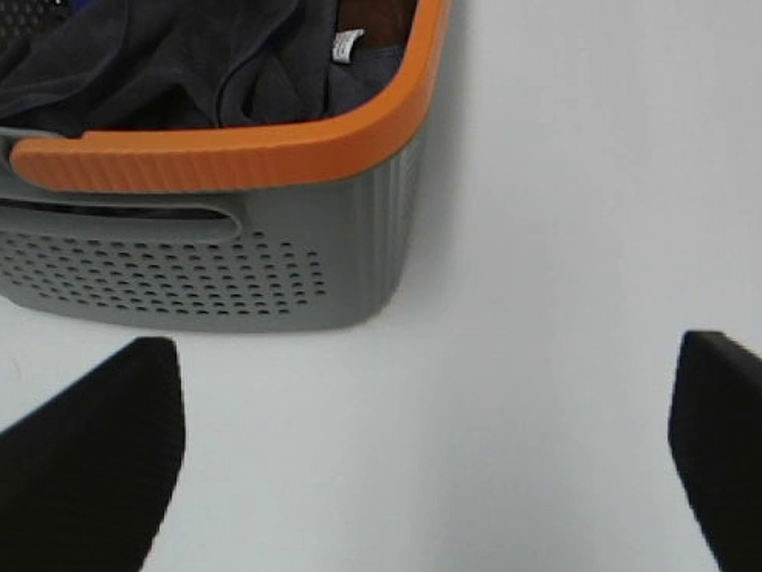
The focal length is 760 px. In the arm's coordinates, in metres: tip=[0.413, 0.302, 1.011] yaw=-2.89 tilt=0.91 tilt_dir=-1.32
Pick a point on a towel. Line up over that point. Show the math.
Towel: at (180, 27)
Where the gripper would land: (415, 570)
Gap right in the image ≈ -0.136 m
Gap up in the image ≈ 0.270 m
Image right, in the arm's axes = (cos(yaw), sin(yaw)) = (cos(-2.89), sin(-2.89)) = (-0.969, -0.249)
Image up, in the arm's axes = (-sin(yaw), cos(yaw)) = (0.249, -0.969)
Move = gap right × image right + gap up × image up = -0.136 × (-0.969, -0.249) + 0.270 × (0.249, -0.969) = (0.199, -0.228) m
Target = tip + move = (0.413, 0.302) + (0.199, -0.228) = (0.612, 0.074) m
Length of the move = √(0.199² + (-0.228)²) = 0.303 m
Already lined up (within 0.02 m)? 0.303 ≥ 0.02, so no
